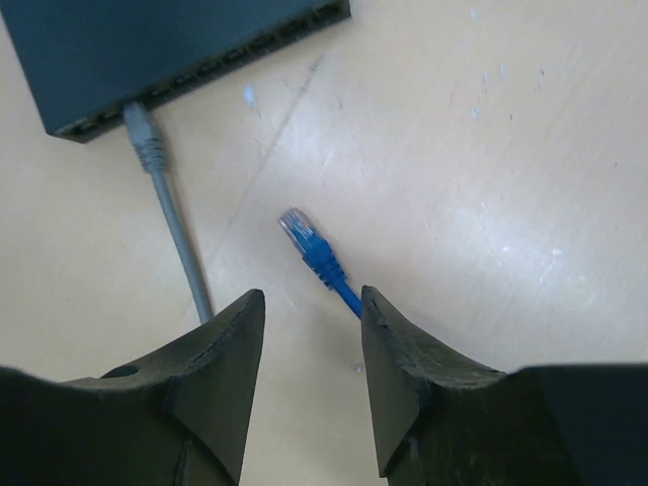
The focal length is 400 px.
Along the camera's viewing axis, the loose blue plug at pixel <304, 237> is 19.4 cm out.
The distance of the loose blue plug at pixel <304, 237> from the spot at <366, 464> is about 12.0 cm.
In camera coordinates, the spot at <366, 464> has a depth of 20.4 cm.
Going straight from the spot at <347, 446> to the spot at <387, 48> covers 20.1 cm.
Relative to the camera, the spot at <407, 154> sits at a depth of 19.6 cm.
The range from the camera to the spot at <387, 48> is 19.6 cm.
The spot at <310, 461> has a depth from the camera of 20.7 cm.
